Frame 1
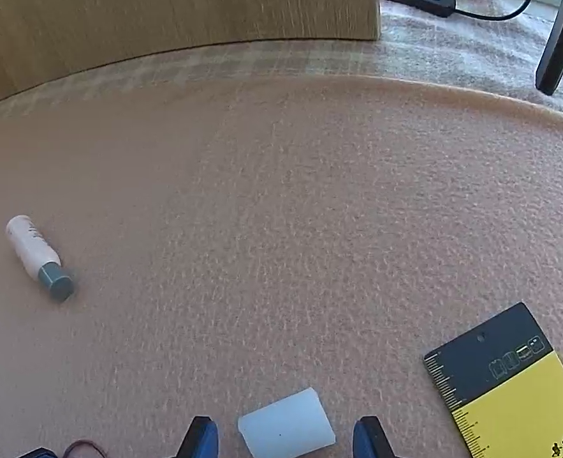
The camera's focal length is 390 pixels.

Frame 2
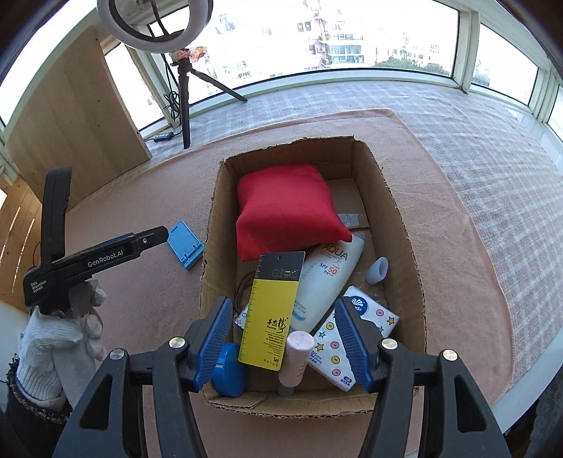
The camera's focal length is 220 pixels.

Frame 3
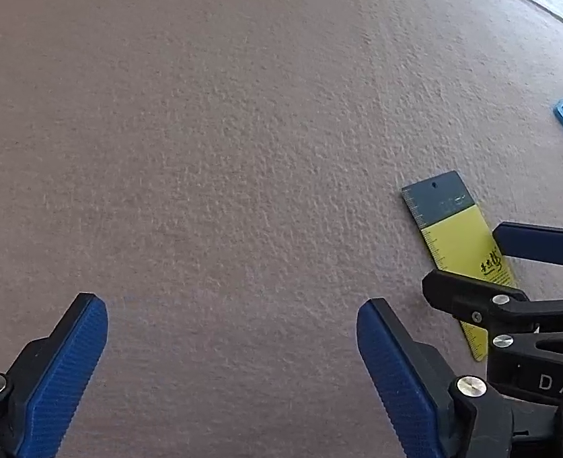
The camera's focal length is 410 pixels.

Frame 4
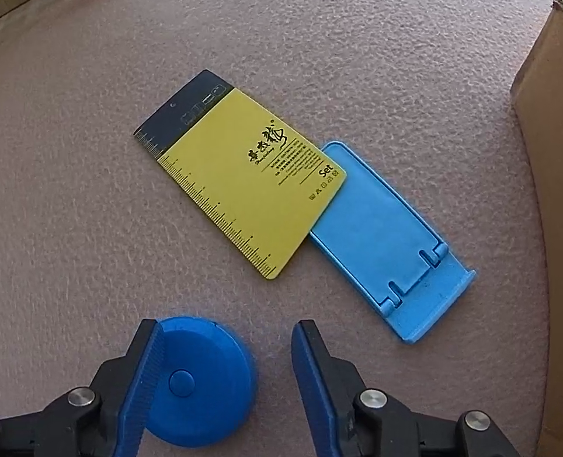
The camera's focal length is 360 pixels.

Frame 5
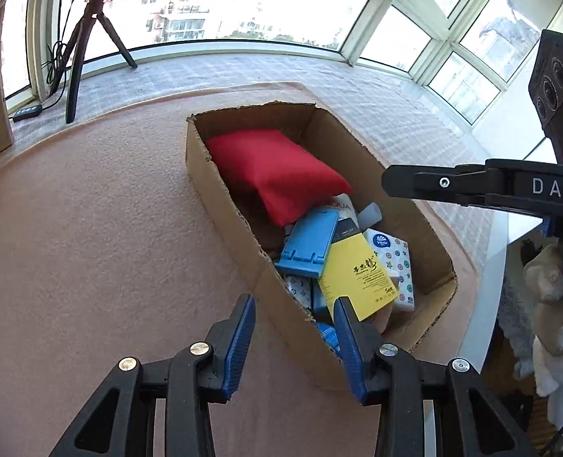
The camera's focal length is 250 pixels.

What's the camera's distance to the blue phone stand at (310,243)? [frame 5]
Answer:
Somewhere near 19.5 cm.
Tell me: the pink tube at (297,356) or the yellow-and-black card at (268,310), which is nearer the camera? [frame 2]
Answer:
The pink tube, I think.
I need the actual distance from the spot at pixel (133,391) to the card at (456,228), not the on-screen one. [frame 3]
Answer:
It's about 17.6 cm.
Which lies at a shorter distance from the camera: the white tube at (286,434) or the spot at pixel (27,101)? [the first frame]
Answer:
Closer: the white tube at (286,434)
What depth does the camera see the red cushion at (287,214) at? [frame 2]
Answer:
Roughly 19.3 cm from the viewpoint.
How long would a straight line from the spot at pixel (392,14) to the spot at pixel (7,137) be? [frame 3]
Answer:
About 27.4 cm apart.
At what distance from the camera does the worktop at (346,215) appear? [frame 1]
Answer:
Looks like 17.3 cm.
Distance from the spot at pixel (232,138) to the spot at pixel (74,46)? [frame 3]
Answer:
~10.5 cm
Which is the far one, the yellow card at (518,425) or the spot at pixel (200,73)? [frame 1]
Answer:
It's the spot at pixel (200,73).
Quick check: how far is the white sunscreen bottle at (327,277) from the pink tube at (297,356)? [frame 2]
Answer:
Looks like 7.5 cm.
